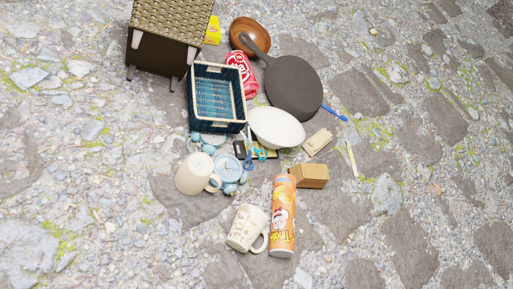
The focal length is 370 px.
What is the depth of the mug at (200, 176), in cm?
90.0
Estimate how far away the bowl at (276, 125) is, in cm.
106.9
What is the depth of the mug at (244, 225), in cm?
91.0
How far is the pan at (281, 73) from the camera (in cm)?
116.4
